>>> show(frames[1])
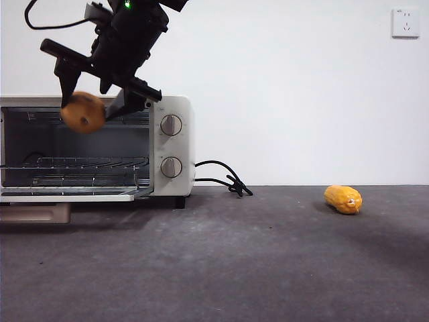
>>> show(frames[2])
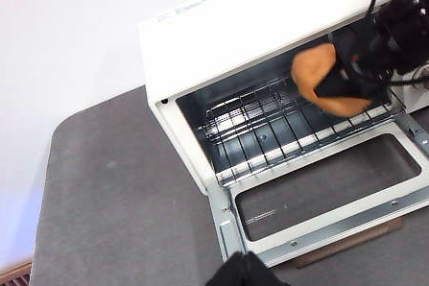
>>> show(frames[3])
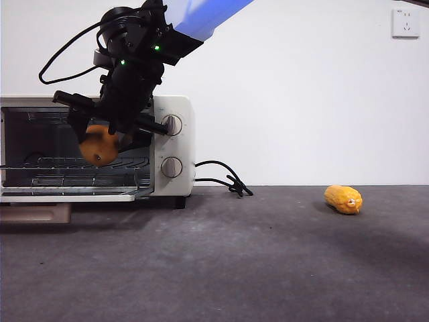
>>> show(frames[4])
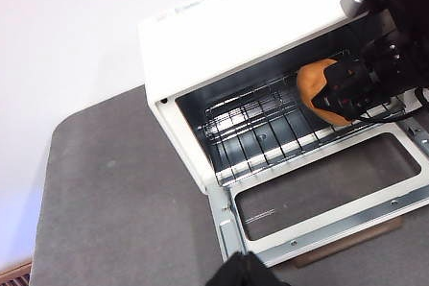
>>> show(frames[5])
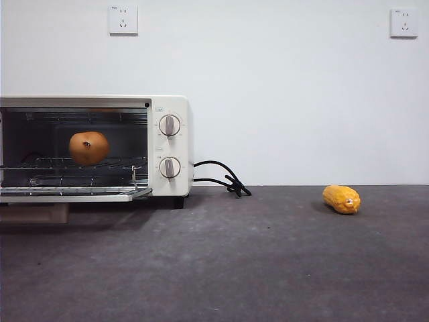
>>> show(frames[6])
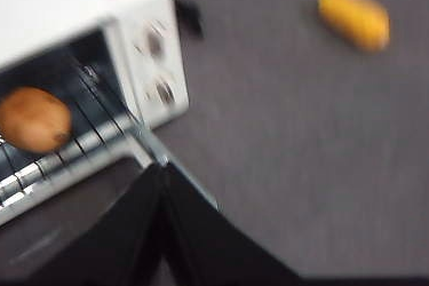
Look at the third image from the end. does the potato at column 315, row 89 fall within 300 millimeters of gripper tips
Nope
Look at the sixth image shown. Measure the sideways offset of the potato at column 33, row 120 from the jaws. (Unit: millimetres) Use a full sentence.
The TCP must translate sideways to align with the potato at column 33, row 120, by 128 millimeters left.
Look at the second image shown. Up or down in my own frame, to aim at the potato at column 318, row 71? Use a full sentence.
Judging by the wrist camera, the tool tip reaches alignment with the potato at column 318, row 71 by moving up.
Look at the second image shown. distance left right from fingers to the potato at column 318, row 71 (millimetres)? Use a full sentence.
To be in line with the potato at column 318, row 71, the fingertips should slide 82 millimeters right.
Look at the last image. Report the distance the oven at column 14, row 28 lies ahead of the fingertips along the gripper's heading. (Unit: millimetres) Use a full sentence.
Moving straight along its axis, the tool tip reaches the level of the oven at column 14, row 28 after 388 millimeters.
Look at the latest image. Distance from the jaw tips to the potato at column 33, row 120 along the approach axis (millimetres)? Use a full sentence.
The approach-axis offset between the TCP and the potato at column 33, row 120 is 365 millimeters.
